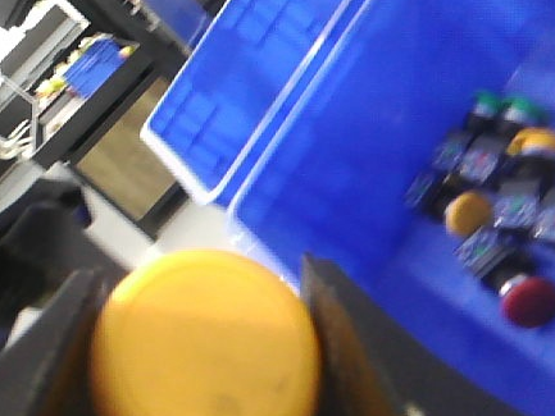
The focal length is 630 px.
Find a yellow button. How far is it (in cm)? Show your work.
Location: (205, 361)
Endpoints: (92, 355), (318, 355)
Apparent size = 318 - 92 = 226 px
Real size ≈ 3.5 cm
Depth = focal length × real size / apparent size = 630 × 3.5 / 226 = 9.8 cm
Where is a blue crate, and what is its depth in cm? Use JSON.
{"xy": [240, 82], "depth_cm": 97.3}
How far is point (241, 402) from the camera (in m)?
0.09
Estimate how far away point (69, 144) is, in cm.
276.1
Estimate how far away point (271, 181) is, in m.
0.55
